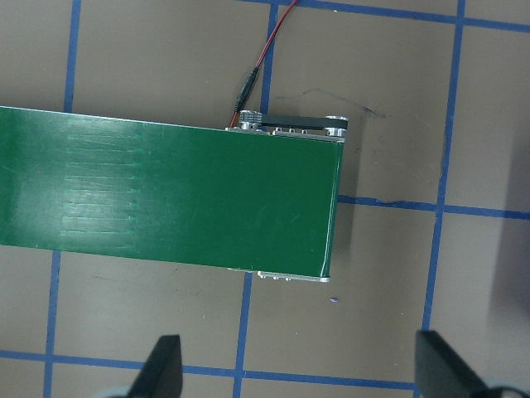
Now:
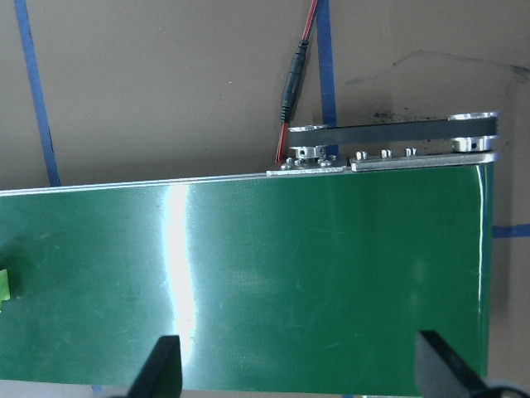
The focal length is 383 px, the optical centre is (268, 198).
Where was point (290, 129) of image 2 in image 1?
[241, 111]
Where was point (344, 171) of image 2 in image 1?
[268, 134]
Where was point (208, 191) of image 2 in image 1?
[189, 132]
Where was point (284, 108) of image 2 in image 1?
[238, 103]
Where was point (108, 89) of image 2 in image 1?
[125, 68]
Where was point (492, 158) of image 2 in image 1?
[343, 141]
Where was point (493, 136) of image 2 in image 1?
[345, 130]
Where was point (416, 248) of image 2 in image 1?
[300, 183]
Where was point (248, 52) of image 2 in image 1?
[222, 67]
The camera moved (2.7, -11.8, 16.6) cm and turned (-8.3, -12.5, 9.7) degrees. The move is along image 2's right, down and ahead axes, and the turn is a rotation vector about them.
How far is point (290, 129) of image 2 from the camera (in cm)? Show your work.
Match in image 1: (241, 111)
Lens distortion: small
Without the rotation = (241, 111) rotated by (8.3, 12.5, -9.7) degrees = (305, 49)
Shift in y = 49 - 129 = -80 px
Pixels from centre = 49 - 198 = -149 px
Depth = (focal length × move down - pixels from centre × move ahead) / shift = (383 × (-11.8) - (-149) × 16.6) / (-80) = (-4519.4 - (-2473.4)) / (-80) = -2046 / (-80) = 25.6 cm
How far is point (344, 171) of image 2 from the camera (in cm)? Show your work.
Match in image 1: (268, 134)
Lens distortion: small
Without the rotation = (268, 134) rotated by (8.3, 12.5, -9.7) degrees = (338, 67)
Shift in y = 67 - 171 = -104 px
Pixels from centre = 67 - 198 = -131 px
Depth = (focal length × move down - pixels from centre × move ahead) / shift = (383 × (-11.8) - (-131) × 16.6) / (-104) = (-4519.4 - (-2174.6)) / (-104) = -2344.8 / (-104) = 22.5 cm
